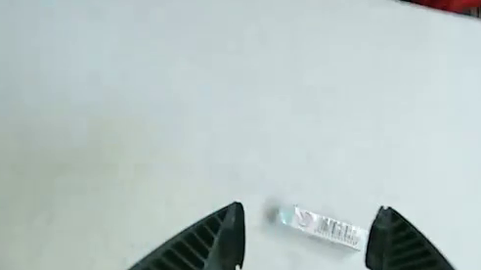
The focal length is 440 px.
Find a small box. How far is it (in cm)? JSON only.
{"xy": [323, 228], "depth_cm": 28.9}
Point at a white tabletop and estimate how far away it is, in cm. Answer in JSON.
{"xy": [143, 60], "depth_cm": 33.1}
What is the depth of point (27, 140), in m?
0.295
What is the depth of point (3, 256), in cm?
26.7
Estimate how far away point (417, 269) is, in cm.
10.2
